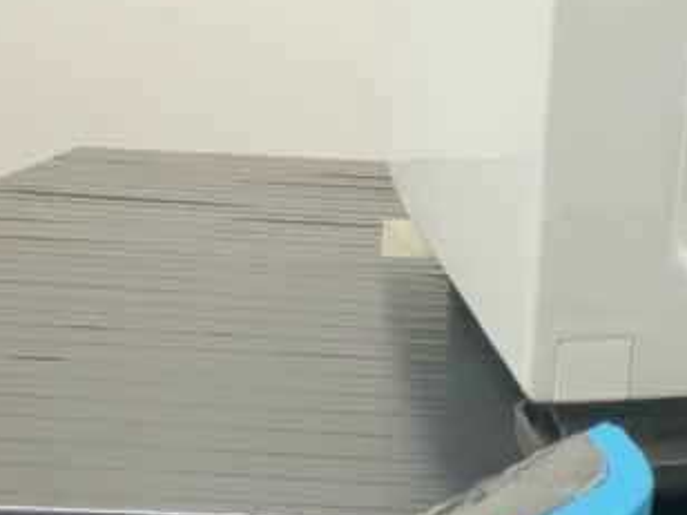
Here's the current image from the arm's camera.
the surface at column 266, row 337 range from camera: 401 mm
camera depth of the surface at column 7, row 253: 523 mm
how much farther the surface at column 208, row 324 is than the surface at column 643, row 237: 190 mm
